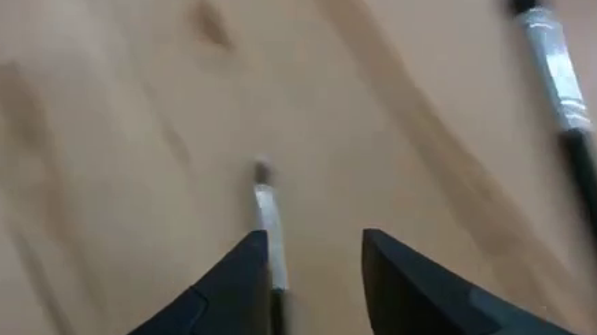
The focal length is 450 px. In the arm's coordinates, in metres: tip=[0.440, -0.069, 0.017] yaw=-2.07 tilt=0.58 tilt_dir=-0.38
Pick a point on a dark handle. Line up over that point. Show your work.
Dark handle: pixel (574, 138)
Spot straight below the gripper: (322, 255)
Error right in the picture ≈ 0.077 m
Error up in the picture ≈ 0.035 m
Picture right, in the arm's axes = (cos(yaw), sin(yaw)) = (cos(-2.07), sin(-2.07)) = (-0.479, -0.878)
Picture up, in the arm's axes = (-sin(yaw), cos(yaw)) = (0.878, -0.479)
Move = error right * picture right + error up * picture up = 0.077 * (-0.479, -0.878) + 0.035 * (0.878, -0.479) = (-0.006, -0.084) m
New position = tip + move = (0.440, -0.069) + (-0.006, -0.084) = (0.434, -0.153) m
Length of the move = sqrt((-0.006)^2 + (-0.084)^2) = 0.084 m
Already lined up (within 0.02 m)? 0.084 >= 0.02, so no
